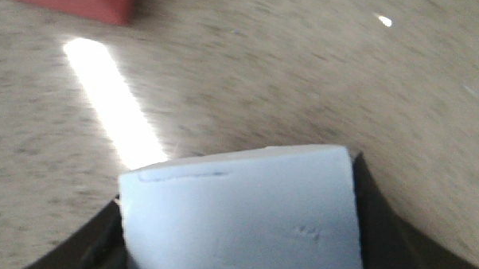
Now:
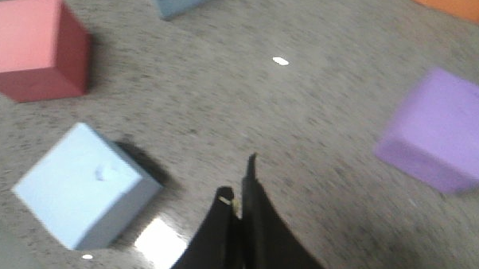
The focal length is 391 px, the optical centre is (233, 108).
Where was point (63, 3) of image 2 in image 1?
out of view
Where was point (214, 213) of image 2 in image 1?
on the gripper
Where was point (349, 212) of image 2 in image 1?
out of view
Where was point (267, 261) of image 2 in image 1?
on the gripper
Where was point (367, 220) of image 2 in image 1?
out of view
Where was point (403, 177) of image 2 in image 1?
out of view
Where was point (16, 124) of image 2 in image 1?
out of view
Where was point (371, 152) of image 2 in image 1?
out of view
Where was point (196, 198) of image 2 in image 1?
out of view
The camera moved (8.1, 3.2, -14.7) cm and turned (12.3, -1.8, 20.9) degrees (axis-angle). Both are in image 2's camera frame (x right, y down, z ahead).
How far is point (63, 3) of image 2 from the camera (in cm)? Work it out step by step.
In image 1: out of view, so can't triangulate
Estimated depth ≈ 30.6 cm
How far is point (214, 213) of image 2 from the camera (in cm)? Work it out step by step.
In image 1: it moves with the camera, so can't triangulate
Estimated depth ≈ 9.5 cm
